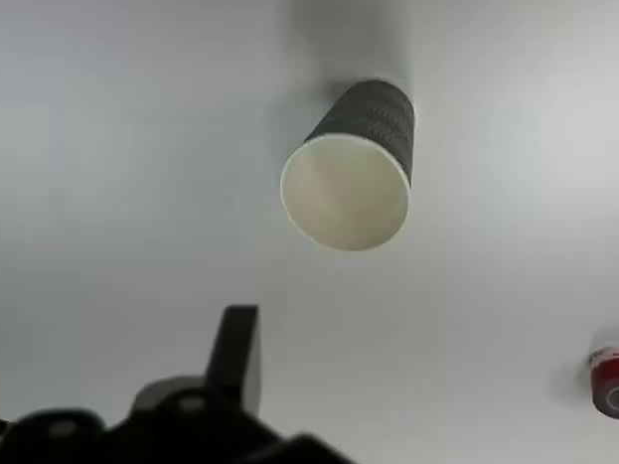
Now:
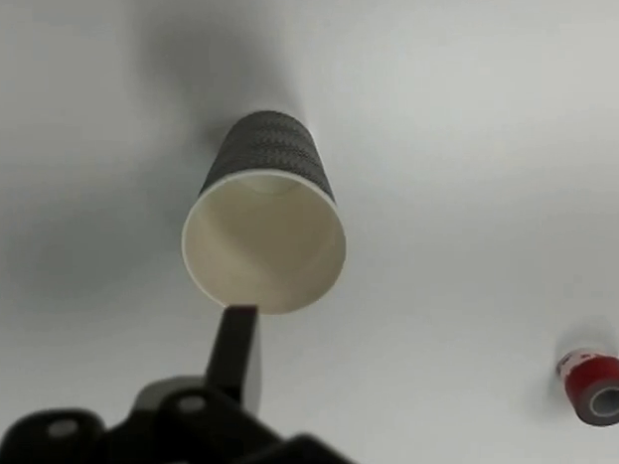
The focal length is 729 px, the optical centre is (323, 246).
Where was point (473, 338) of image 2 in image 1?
[518, 313]
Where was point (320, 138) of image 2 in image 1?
[420, 112]
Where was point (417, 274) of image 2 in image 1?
[480, 246]
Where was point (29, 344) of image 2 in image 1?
[153, 225]
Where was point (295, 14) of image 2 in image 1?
[420, 4]
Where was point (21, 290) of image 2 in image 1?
[155, 181]
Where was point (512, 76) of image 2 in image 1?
[601, 94]
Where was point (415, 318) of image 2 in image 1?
[471, 283]
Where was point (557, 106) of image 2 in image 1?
out of view
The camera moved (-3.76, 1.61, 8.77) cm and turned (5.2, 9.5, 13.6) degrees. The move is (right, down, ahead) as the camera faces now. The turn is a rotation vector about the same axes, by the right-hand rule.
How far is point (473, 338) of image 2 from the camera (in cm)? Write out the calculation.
Same point in image 1: (518, 313)
Lens distortion: small
With the camera's turn undone = (518, 313) rotated by (-5.2, -9.5, -13.6) degrees = (413, 344)
Disparity in x = 413 − 473 = -60 px
Pixels from centre = 413 − 323 = 90 px
Depth = (focal length × move right − pixels from centre × move ahead) / disparity = (729 × (-3.76) − 90 × 8.77) / (-60) = (-2741.04 − 789.3) / (-60) = -3530.34 / (-60) = 58.8 cm
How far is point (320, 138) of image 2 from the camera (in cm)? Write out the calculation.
Same point in image 1: (420, 112)
Lens distortion: small
With the camera's turn undone = (420, 112) rotated by (-5.2, -9.5, -13.6) degrees = (273, 175)
Disparity in x = 273 − 320 = -47 px
Pixels from centre = 273 − 323 = -50 px
Depth = (focal length × move right − pixels from centre × move ahead) / disparity = (729 × (-3.76) − (-50) × 8.77) / (-47) = (-2741.04 − (-438.5)) / (-47) = -2302.54 / (-47) = 49.0 cm
